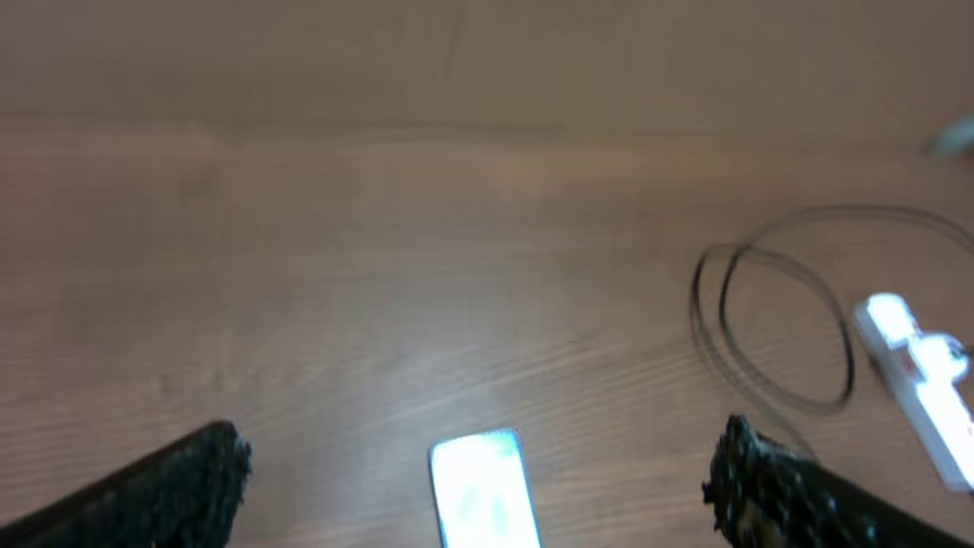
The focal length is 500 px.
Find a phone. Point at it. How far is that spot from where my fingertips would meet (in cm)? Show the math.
Where the fingertips would meet: pixel (483, 450), depth ≈ 9.5 cm
Phone: pixel (481, 492), depth ≈ 39.1 cm
Forward = object depth - fingertip depth = 39.1 - 9.5 = 29.6 cm
Right of the fingertips ≈ -0.5 cm
Down from the fingertips ≈ 13.8 cm
Total distance = sqrt(forward^2 + right^2 + down^2) = sqrt(29.6^2 + (-0.5)^2 + 13.8^2) = 32.7 cm
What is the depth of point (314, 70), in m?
0.454
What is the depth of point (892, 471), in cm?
51.0
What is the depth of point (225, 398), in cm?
38.1
